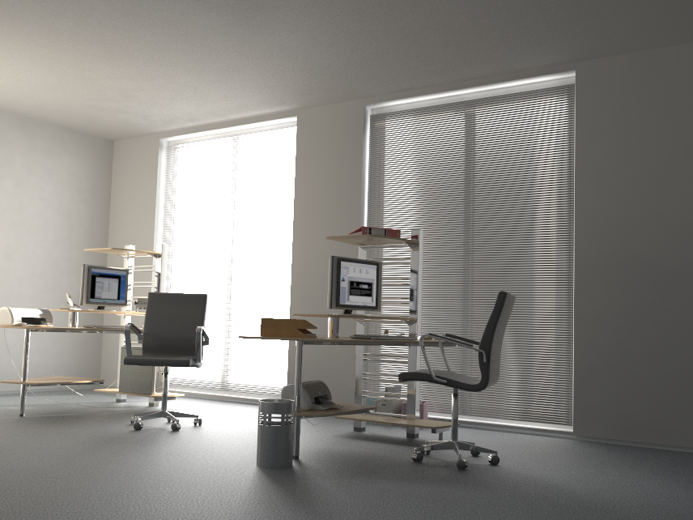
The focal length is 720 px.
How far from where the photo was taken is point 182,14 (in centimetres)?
516

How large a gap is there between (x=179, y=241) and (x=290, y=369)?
2279 millimetres

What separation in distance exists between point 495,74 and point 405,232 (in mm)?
1589

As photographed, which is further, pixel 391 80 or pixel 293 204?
pixel 293 204

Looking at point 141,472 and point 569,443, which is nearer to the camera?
point 141,472

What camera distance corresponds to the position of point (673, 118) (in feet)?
17.5

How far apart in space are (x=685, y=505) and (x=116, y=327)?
461cm

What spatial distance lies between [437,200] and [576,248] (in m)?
1.35

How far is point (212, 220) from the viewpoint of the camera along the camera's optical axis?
26.5ft

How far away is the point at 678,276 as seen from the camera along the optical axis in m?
5.22

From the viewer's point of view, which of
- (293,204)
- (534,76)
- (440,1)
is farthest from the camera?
(293,204)

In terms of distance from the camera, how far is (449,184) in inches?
251

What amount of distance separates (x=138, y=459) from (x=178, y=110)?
14.1 ft

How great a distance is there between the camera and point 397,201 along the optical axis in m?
6.66

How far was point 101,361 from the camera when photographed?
8590mm

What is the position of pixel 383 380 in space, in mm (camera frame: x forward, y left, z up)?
(5532, -285, -929)

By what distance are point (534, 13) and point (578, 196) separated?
4.93ft

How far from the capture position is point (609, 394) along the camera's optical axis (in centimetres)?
540

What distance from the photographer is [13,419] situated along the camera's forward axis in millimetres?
5702

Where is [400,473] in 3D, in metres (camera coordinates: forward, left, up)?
(4.00, -0.30, -1.19)

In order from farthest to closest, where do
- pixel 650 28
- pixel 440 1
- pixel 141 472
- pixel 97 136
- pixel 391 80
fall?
pixel 97 136
pixel 391 80
pixel 650 28
pixel 440 1
pixel 141 472

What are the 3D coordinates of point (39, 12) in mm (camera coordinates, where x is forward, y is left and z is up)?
(5206, 2205, 1775)
